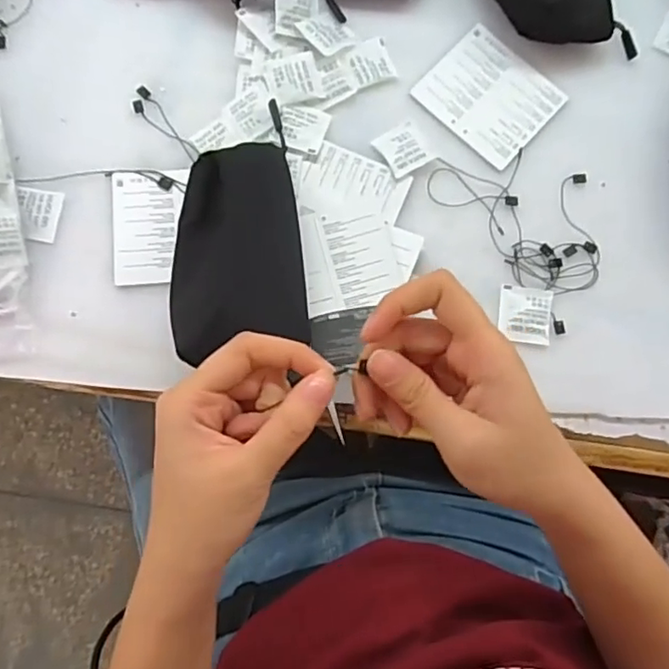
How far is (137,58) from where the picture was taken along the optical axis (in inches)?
18.57

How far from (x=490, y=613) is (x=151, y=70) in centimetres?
46.4

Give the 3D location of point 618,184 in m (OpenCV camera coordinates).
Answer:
(0.231, -0.122, 0.454)

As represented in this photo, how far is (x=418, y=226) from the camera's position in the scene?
1.478 feet

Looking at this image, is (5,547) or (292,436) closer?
(292,436)

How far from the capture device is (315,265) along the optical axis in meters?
0.428

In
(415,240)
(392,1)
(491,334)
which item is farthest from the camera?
(392,1)

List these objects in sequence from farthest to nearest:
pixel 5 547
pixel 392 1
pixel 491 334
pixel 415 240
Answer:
pixel 5 547, pixel 392 1, pixel 415 240, pixel 491 334

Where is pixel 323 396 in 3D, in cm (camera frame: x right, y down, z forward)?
(-0.4, 2.7, 26.3)

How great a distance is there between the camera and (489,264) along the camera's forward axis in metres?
0.444

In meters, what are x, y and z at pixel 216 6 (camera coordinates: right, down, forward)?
(-0.099, -0.278, 0.481)

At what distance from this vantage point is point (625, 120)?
18.38 inches

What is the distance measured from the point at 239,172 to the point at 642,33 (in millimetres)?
366

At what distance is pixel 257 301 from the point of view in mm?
352

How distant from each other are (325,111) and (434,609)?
1.198 ft

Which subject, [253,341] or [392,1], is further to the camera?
[392,1]

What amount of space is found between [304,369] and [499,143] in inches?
11.71

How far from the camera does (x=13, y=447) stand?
1.173 m

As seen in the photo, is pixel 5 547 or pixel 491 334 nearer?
pixel 491 334

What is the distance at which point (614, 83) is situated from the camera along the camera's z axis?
1.543 ft

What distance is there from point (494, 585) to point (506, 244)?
0.804 feet

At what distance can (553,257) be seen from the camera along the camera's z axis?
442mm
